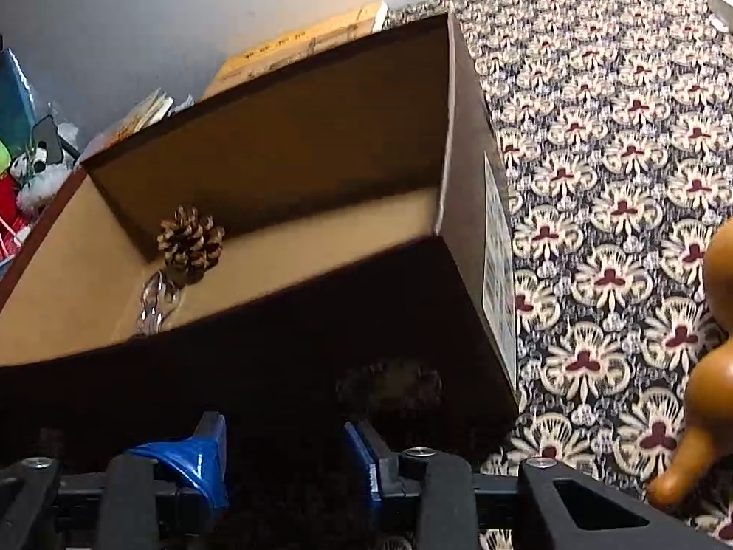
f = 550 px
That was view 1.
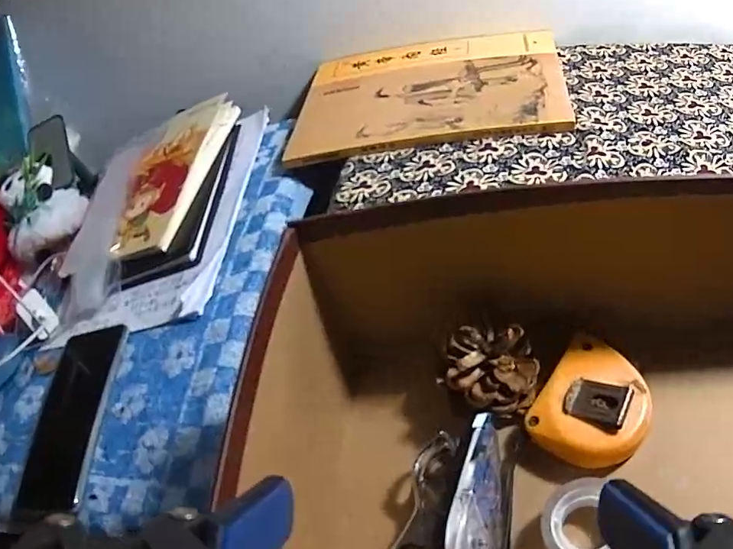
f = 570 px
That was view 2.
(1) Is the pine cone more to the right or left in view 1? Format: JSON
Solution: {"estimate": "left"}
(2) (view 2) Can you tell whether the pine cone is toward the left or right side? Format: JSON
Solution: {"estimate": "right"}
